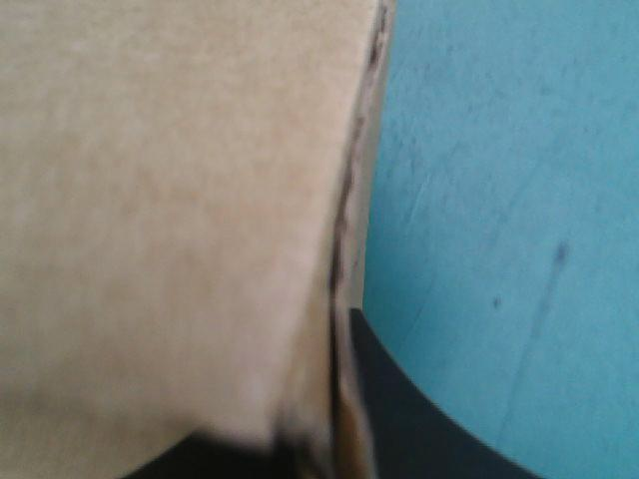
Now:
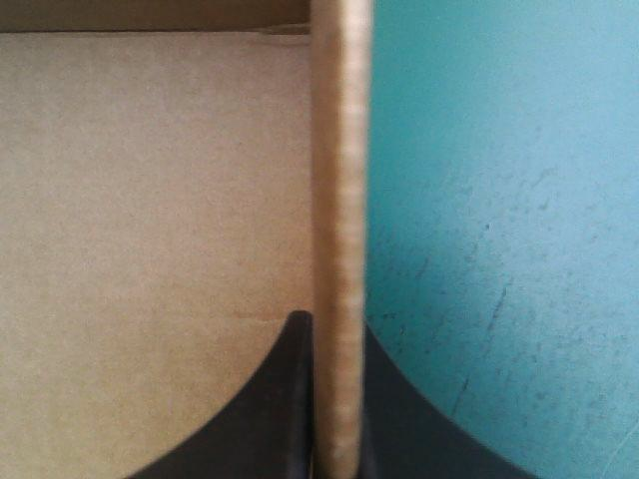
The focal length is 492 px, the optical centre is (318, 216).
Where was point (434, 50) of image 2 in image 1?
out of view
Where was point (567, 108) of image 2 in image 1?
out of view
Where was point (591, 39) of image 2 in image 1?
out of view
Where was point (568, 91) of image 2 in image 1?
out of view
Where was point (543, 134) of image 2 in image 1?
out of view
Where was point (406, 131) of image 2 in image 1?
out of view
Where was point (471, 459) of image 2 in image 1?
on the gripper
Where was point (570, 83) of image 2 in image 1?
out of view
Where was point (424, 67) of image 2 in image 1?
out of view
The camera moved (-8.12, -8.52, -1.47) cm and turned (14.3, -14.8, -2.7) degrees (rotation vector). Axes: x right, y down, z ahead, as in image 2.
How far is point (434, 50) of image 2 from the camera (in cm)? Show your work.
Same point in image 1: out of view, so can't triangulate
Depth by eye ≈ 34.5 cm
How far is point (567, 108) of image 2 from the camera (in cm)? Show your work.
Same point in image 1: out of view, so can't triangulate
Depth by eye ≈ 30.4 cm
